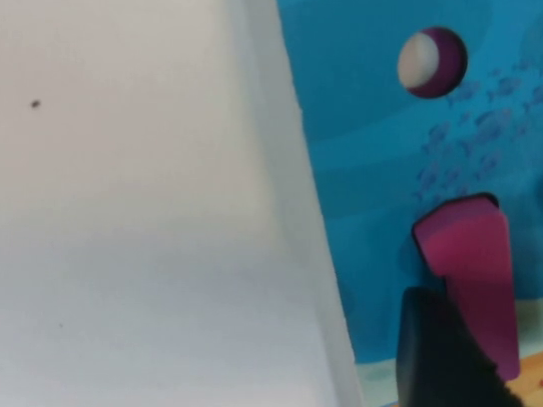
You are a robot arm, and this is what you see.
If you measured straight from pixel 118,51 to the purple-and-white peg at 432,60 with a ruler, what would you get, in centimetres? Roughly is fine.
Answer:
around 6 cm
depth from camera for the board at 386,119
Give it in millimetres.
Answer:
around 110 mm
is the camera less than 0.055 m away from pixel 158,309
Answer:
no
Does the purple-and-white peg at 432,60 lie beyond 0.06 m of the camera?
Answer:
yes
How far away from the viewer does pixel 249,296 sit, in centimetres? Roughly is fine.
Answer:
around 13 cm
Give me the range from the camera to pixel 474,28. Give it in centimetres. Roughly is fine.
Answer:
around 11 cm
